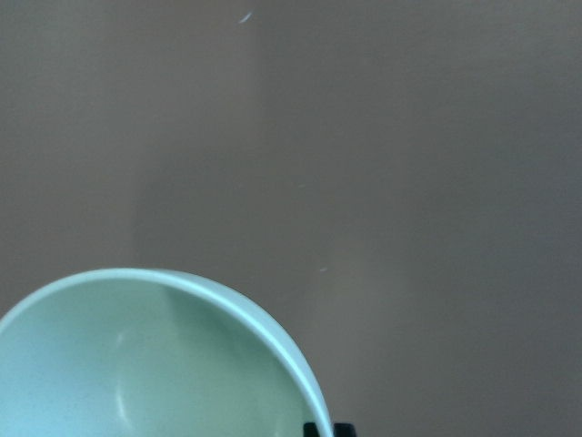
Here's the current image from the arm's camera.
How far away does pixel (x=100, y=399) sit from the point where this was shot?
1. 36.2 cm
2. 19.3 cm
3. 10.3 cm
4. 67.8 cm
2
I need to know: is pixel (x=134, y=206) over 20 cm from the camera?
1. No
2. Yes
2
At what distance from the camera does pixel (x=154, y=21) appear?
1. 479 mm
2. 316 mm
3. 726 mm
2
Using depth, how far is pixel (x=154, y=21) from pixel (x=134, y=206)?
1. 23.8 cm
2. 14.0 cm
2
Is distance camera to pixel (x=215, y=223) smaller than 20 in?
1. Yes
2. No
1
